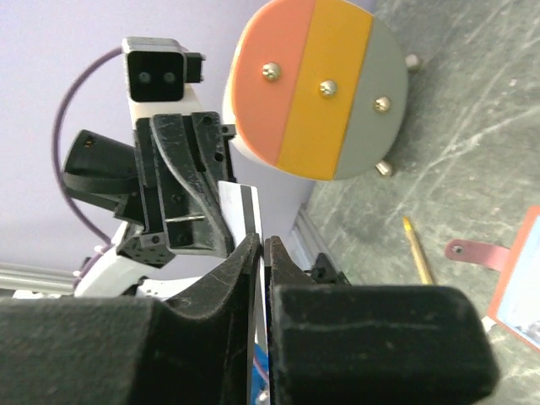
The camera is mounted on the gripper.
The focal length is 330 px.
The spot at pixel (24, 132) to the spot at pixel (324, 175), how far?
A. 0.595 m
B. 0.960 m
A
How far apart, point to point, are the spot at pixel (516, 203) and the spot at pixel (228, 360)?
A. 0.148 m
B. 0.311 m
C. 0.071 m
D. 0.652 m
B
As seen in the photo, which lies farther from the camera: the spot at pixel (353, 129) or the spot at pixel (22, 212)?
A. the spot at pixel (353, 129)
B. the spot at pixel (22, 212)
B
Please report the distance between the lens and the spot at pixel (216, 56).
A. 1.219 m
B. 0.345 m
C. 0.649 m
D. 0.184 m
C
Please compare the spot at pixel (24, 132) and the spot at pixel (228, 360) and say which is nearer to the camera.
A. the spot at pixel (24, 132)
B. the spot at pixel (228, 360)
B
distance from camera to the spot at pixel (516, 203)?
A. 0.290 m
B. 0.603 m
C. 0.418 m
A
Report the depth value at the spot at pixel (324, 175).
A. 0.263 m
B. 0.437 m
B
